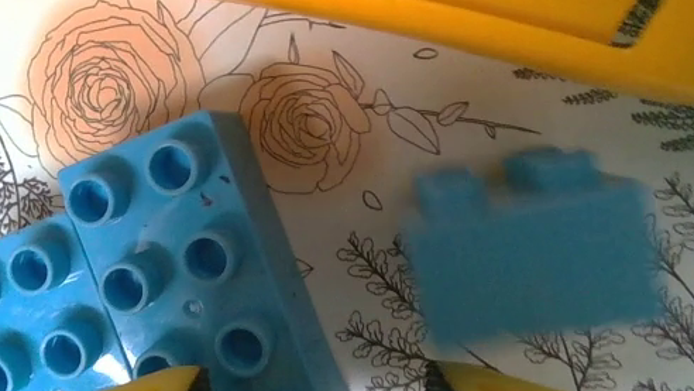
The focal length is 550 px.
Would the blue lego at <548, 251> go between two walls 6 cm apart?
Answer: Yes.
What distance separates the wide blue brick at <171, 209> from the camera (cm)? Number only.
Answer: 9.5
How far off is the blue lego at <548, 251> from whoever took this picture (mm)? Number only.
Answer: 72
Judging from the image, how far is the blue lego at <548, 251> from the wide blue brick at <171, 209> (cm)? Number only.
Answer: 6.0
